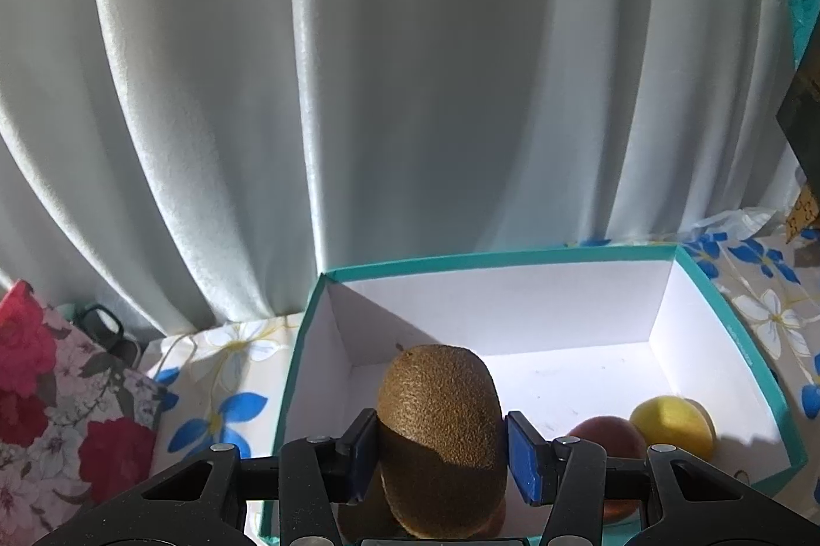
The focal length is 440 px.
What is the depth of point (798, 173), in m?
0.48
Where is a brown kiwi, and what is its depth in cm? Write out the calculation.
Position in the image: (442, 437)
Edges: (381, 441), (504, 441)
Apparent size = 504 - 381 = 123 px
Actual size ≈ 3.9 cm
Depth = focal length * actual size / apparent size = 440 * 3.9 / 123 = 14.0 cm
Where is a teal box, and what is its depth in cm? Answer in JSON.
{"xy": [732, 331], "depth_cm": 24.8}
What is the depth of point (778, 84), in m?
0.37
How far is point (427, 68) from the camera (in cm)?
32.8
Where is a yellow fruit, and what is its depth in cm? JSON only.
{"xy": [673, 425], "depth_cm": 25.6}
